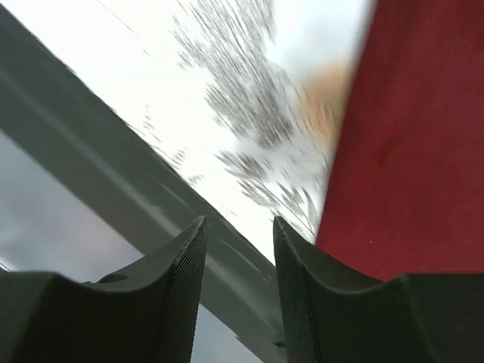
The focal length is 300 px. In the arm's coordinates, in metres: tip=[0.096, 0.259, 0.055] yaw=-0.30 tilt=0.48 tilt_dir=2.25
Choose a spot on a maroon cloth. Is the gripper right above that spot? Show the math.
Maroon cloth: at (404, 208)
Spot straight below the gripper: (266, 182)
Error right in the picture ≈ 0.073 m
Error up in the picture ≈ 0.008 m (measured parallel to the ground, though from here the point appears below the landing spot)
Picture right, in the arm's axes = (cos(yaw), sin(yaw)) = (cos(-0.30), sin(-0.30)) = (0.955, -0.296)
Picture up, in the arm's axes = (-sin(yaw), cos(yaw)) = (0.296, 0.955)
Move = error right * picture right + error up * picture up = 0.073 * (0.955, -0.296) + 0.008 * (0.296, 0.955) = (0.072, -0.014) m
Target = tip + move = (0.096, 0.259) + (0.072, -0.014) = (0.168, 0.245) m
Length of the move = sqrt(0.072^2 + (-0.014)^2) = 0.073 m
Lined up (within 0.02 m)? 0.073 >= 0.02, so no
